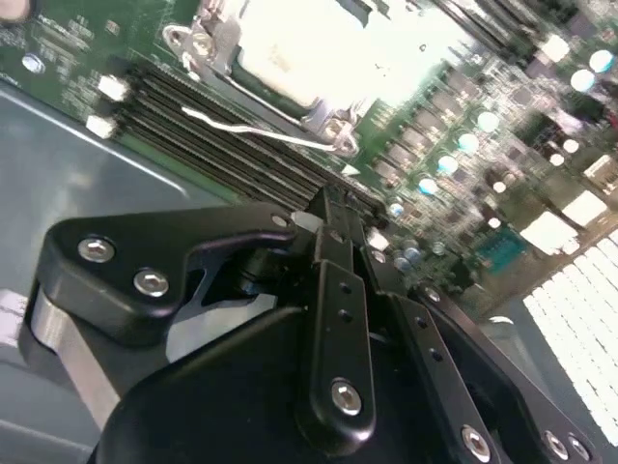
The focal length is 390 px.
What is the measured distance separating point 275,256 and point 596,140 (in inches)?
7.00

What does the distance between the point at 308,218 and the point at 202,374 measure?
0.252ft

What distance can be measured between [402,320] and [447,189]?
13.4 centimetres

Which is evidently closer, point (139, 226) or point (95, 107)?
point (139, 226)

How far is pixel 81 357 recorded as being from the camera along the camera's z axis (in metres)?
0.066

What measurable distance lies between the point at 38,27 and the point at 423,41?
0.170 metres

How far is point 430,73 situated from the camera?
0.173 metres

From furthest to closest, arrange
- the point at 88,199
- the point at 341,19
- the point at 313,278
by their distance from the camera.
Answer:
1. the point at 88,199
2. the point at 341,19
3. the point at 313,278

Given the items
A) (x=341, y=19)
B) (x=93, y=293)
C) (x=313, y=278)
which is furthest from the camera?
(x=341, y=19)

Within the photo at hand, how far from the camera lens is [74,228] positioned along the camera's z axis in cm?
7.2

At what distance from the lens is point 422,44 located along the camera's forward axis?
0.544ft

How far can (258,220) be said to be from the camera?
0.344ft

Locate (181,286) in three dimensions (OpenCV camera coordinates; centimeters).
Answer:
(-2.4, 1.1, 7.3)

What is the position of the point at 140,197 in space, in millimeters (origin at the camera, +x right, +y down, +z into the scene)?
(-83, -16, 191)

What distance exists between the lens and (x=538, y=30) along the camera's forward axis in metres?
0.154

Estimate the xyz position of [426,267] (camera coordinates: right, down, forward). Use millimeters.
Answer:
(74, 23, 237)

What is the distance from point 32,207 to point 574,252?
0.280 meters

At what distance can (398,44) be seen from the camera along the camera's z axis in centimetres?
16.4

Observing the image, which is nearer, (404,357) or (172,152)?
(404,357)

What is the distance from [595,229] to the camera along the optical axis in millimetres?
182

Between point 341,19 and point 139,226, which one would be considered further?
point 341,19

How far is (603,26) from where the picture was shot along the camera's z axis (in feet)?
0.528

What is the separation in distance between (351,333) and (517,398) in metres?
0.043
